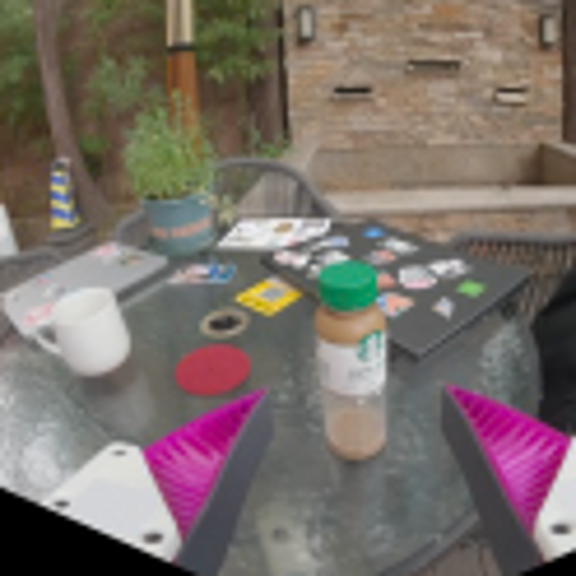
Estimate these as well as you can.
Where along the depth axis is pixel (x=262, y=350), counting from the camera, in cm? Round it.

Pixel (x=262, y=350) sits about 49 cm away.

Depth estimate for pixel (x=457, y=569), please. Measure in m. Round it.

Depth: 0.73 m.

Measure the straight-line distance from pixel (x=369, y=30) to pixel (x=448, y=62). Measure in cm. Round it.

My estimate is 74 cm.

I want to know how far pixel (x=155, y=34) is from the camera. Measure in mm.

About 2736 mm from the camera.

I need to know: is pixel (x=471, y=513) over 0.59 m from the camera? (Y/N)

N

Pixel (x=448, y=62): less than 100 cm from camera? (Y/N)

N

